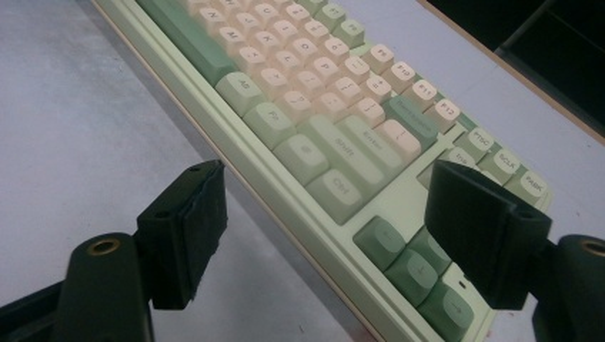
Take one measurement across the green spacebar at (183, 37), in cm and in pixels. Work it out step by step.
True size ≈ 1.7 cm
Opposite edges: (175, 45), (198, 25)
Size in pixels = √((198 − 175)² + (45 − 25)²) = 30 px
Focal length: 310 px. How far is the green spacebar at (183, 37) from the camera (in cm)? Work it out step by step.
Distance = focal length × true size ÷ size in pixels = 310 × 1.7 ÷ 30 = 17.6 cm
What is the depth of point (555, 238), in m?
0.221
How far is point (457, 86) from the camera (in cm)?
30.7
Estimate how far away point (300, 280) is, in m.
0.138
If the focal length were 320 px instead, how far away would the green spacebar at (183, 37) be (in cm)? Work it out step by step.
Distance = focal length × true size ÷ size in pixels = 320 × 1.7 ÷ 30 = 18.1 cm
